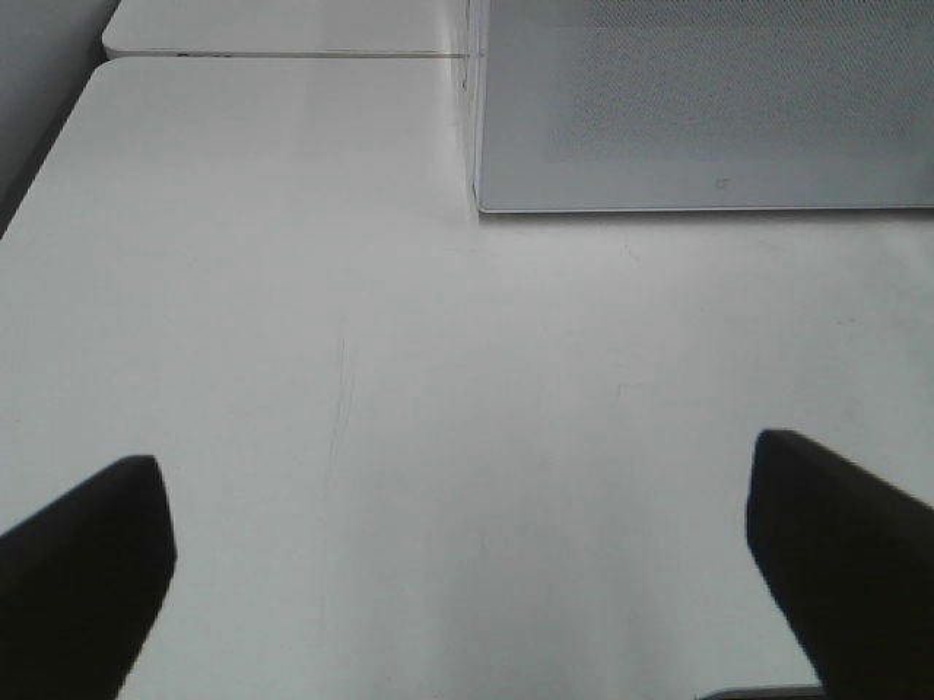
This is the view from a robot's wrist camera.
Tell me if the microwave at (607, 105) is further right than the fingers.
Yes.

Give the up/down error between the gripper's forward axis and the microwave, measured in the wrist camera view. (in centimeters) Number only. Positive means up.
+3.5

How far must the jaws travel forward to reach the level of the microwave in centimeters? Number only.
38.8

